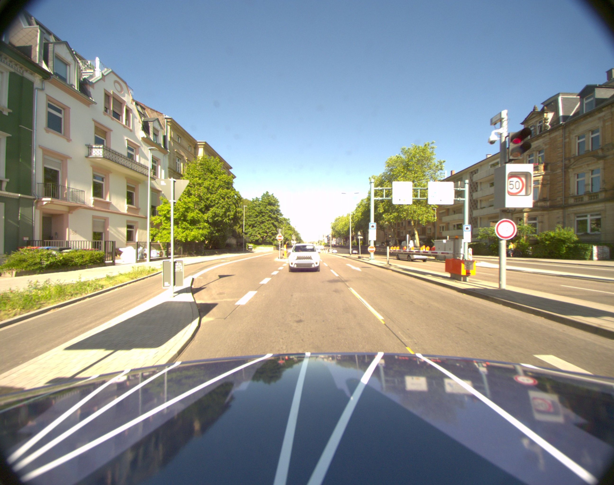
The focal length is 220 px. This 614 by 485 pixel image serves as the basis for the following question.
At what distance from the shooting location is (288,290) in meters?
7.80

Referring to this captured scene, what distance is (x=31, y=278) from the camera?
9.51m

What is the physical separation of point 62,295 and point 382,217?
43.5 m

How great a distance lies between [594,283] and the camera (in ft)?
33.3

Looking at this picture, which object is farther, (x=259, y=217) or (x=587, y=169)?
(x=259, y=217)

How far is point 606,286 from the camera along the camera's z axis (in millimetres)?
9474

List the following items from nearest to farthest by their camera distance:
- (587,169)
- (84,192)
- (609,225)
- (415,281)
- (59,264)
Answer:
(415,281) < (59,264) < (84,192) < (609,225) < (587,169)

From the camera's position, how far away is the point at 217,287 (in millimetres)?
8337

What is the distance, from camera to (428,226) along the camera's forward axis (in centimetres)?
4936

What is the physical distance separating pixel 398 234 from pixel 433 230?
19588 millimetres

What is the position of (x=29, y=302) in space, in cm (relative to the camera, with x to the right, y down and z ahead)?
(-740, 152, 571)

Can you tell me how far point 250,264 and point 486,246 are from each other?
30691 mm

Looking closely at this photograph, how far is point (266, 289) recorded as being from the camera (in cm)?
806

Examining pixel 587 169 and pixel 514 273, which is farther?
pixel 587 169

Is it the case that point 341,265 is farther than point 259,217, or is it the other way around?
point 259,217

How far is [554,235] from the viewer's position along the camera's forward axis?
20653 mm

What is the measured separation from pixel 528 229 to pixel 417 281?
80.2 ft

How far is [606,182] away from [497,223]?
12.2m

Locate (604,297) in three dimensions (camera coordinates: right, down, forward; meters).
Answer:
(9.72, 1.74, 7.08)

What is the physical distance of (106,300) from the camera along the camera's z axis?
21.5 ft

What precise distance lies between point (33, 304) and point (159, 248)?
2127 centimetres

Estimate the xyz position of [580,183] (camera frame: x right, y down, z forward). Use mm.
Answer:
(27745, -6224, 22018)

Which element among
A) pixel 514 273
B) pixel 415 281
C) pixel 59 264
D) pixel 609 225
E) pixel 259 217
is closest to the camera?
pixel 415 281
